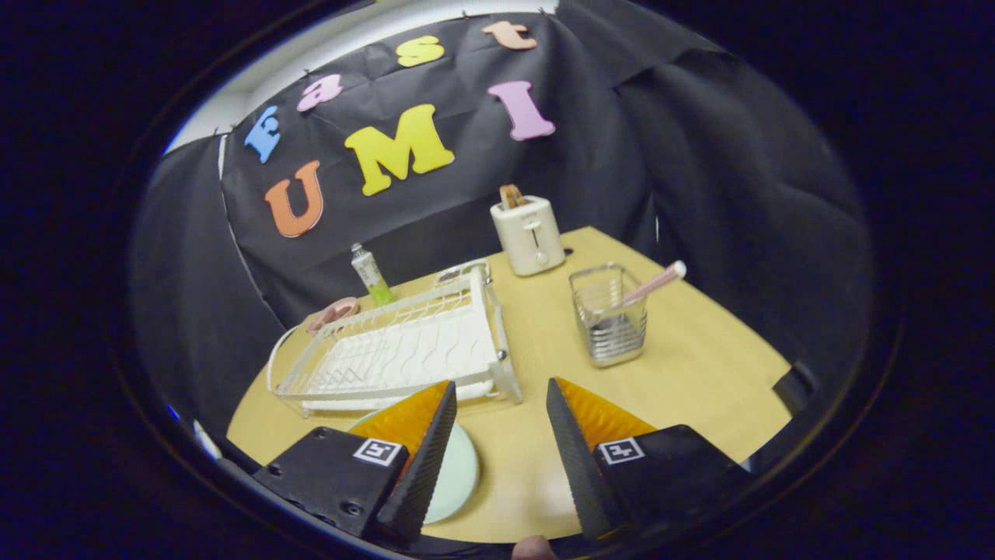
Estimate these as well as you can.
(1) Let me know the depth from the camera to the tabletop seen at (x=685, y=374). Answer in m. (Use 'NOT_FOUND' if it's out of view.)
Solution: about 0.21 meters
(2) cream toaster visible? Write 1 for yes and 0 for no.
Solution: 1
